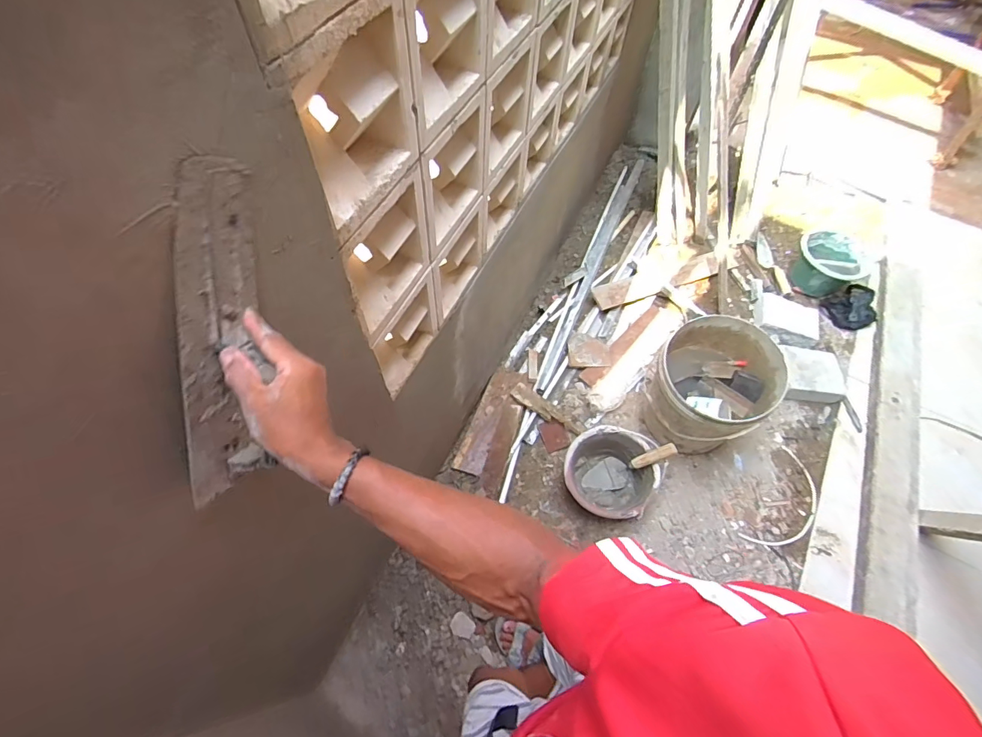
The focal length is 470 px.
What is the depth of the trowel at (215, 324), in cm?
40.6
